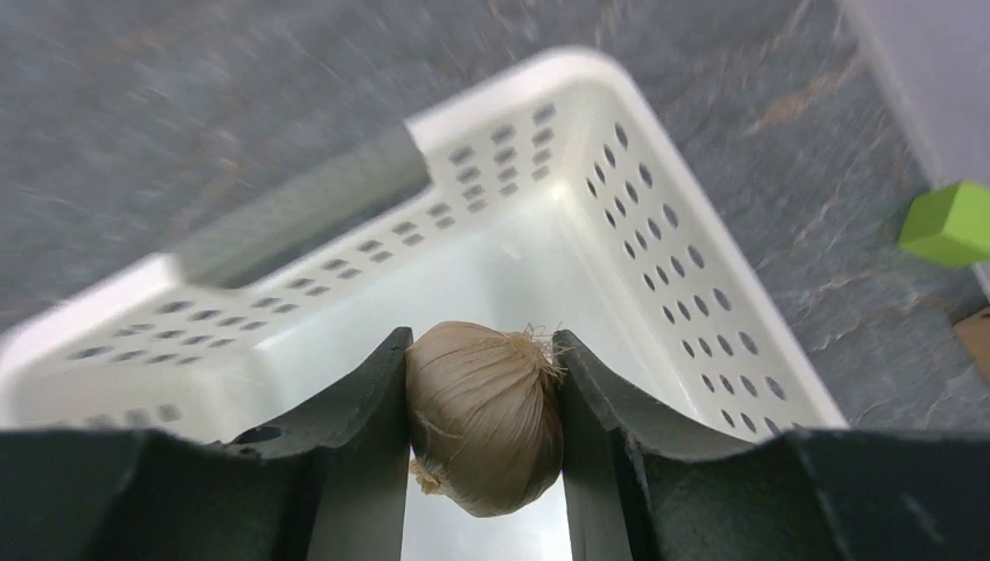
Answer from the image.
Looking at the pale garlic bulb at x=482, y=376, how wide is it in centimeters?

It's about 3.4 centimetres across.

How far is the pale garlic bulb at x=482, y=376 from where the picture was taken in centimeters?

11.6 centimetres, roughly.

